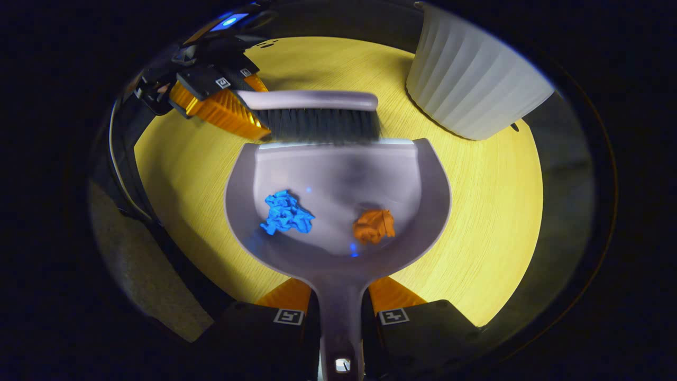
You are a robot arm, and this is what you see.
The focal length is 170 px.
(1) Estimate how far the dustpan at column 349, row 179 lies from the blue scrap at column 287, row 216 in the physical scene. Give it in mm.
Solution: 74 mm
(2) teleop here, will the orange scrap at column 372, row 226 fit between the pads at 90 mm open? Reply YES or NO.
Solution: YES
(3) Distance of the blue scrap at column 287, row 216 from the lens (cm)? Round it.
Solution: 16 cm
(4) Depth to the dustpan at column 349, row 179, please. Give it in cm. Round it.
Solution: 17 cm
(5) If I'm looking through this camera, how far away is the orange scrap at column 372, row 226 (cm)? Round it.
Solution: 15 cm
